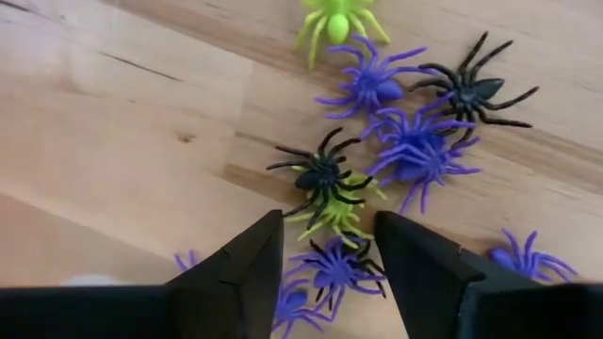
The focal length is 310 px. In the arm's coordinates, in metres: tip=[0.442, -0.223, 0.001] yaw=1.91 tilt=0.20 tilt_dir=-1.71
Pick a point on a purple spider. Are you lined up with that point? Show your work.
Purple spider: pixel (373, 88)
Spot straight below the gripper: (336, 221)
Gap right in the picture ≈ 0.011 m
Gap up in the picture ≈ 0.046 m
Picture right, in the arm's axes = (cos(yaw), sin(yaw)) = (cos(1.91), sin(1.91)) = (-0.333, 0.943)
Picture up, in the arm's axes = (-sin(yaw), cos(yaw)) = (-0.943, -0.333)
Move = gap right * picture right + gap up * picture up = 0.011 * (-0.333, 0.943) + 0.046 * (-0.943, -0.333) = (-0.047, -0.005) m
Target = tip + move = (0.442, -0.223) + (-0.047, -0.005) = (0.395, -0.228) m
Distance to move = sqrt((-0.047)^2 + (-0.005)^2) = 0.047 m
Lined up (within 0.02 m)? 0.047 >= 0.02, so no
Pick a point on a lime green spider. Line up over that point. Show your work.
Lime green spider: pixel (335, 13)
Spot straight below the gripper: (336, 221)
Gap right in the picture ≈ -0.002 m
Gap up in the picture ≈ 0.067 m
Picture right, in the arm's axes = (cos(yaw), sin(yaw)) = (cos(1.91), sin(1.91)) = (-0.333, 0.943)
Picture up, in the arm's axes = (-sin(yaw), cos(yaw)) = (-0.943, -0.333)
Move = gap right * picture right + gap up * picture up = -0.002 * (-0.333, 0.943) + 0.067 * (-0.943, -0.333) = (-0.063, -0.024) m
Target = tip + move = (0.442, -0.223) + (-0.063, -0.024) = (0.379, -0.247) m
Distance to move = sqrt((-0.063)^2 + (-0.024)^2) = 0.067 m
Lined up before the move (within 0.02 m)? 0.067 >= 0.02, so no
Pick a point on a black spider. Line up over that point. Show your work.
Black spider: pixel (474, 92)
Spot straight below the gripper: (336, 221)
Gap right in the picture ≈ 0.040 m
Gap up in the picture ≈ 0.045 m
Picture right, in the arm's axes = (cos(yaw), sin(yaw)) = (cos(1.91), sin(1.91)) = (-0.333, 0.943)
Picture up, in the arm's axes = (-sin(yaw), cos(yaw)) = (-0.943, -0.333)
Move = gap right * picture right + gap up * picture up = 0.040 * (-0.333, 0.943) + 0.045 * (-0.943, -0.333) = (-0.056, 0.023) m
Target = tip + move = (0.442, -0.223) + (-0.056, 0.023) = (0.386, -0.200) m
Distance to move = sqrt((-0.056)^2 + 0.023^2) = 0.061 m
Lined up before the move (within 0.02 m)? 0.061 >= 0.02, so no
